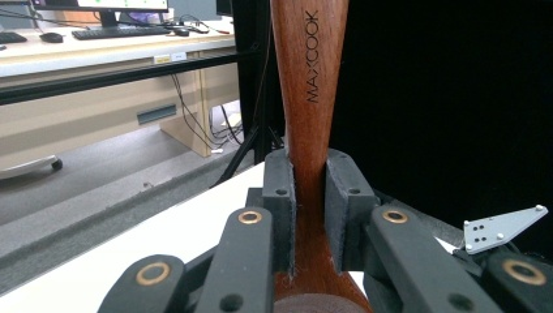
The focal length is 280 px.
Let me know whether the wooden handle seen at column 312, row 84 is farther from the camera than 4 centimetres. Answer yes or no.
yes
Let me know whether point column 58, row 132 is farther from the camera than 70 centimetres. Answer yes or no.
yes
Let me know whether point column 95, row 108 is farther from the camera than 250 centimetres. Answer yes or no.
no
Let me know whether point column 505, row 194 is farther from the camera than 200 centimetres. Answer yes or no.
no
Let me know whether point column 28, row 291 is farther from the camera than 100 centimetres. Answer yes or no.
no
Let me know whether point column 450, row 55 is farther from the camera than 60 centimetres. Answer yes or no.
yes
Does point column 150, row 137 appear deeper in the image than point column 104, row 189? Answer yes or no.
yes
